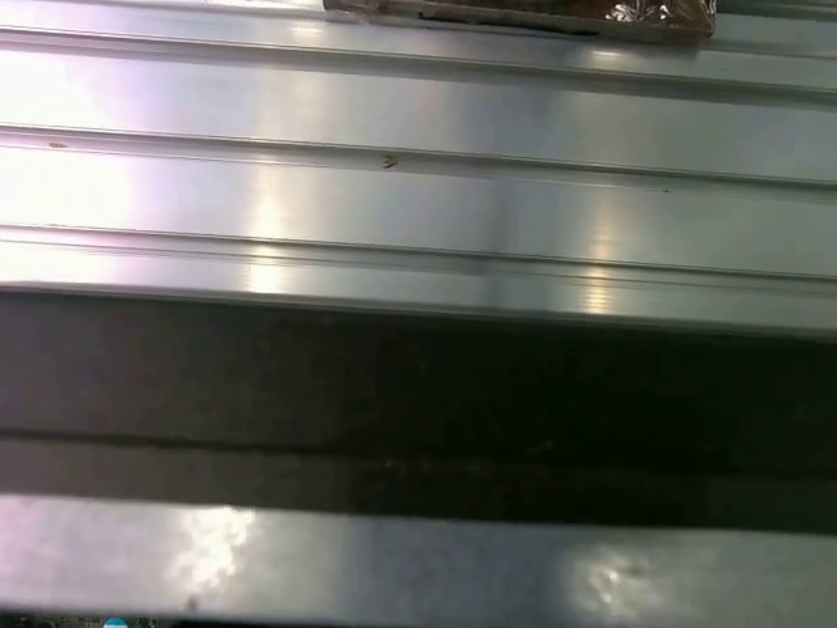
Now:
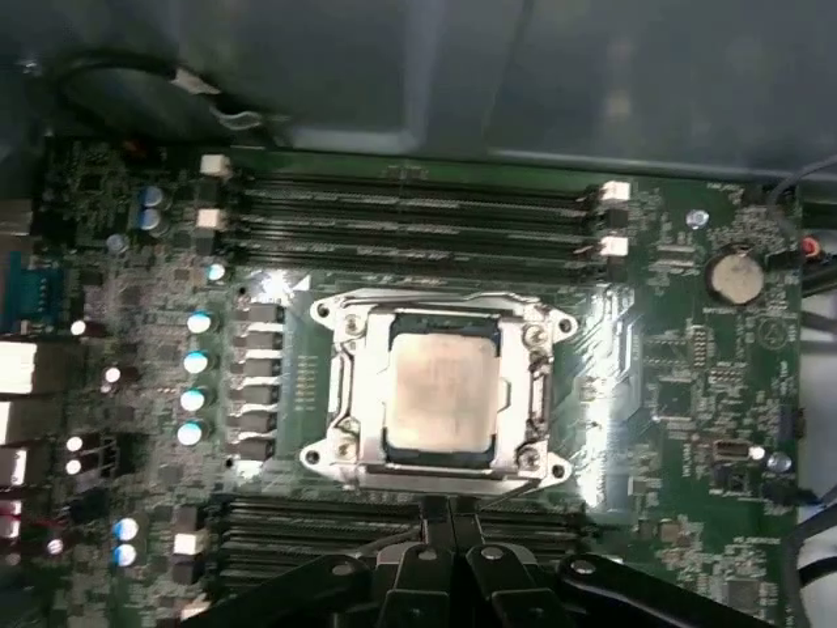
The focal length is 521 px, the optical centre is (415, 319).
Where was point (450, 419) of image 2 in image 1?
out of view
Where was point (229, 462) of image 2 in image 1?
out of view
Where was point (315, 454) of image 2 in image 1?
out of view
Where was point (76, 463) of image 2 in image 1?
out of view
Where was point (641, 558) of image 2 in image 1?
out of view
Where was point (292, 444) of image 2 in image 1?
out of view
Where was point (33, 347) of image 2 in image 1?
out of view
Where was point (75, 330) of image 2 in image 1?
out of view
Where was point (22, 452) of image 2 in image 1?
out of view
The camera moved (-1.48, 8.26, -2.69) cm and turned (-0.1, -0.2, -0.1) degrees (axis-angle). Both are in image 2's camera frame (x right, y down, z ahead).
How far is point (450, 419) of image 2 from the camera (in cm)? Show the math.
Same point in image 1: out of view, so can't triangulate
Depth ≈ 19.2 cm
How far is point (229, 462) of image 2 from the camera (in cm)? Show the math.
Same point in image 1: out of view, so can't triangulate
Depth ≈ 19.7 cm
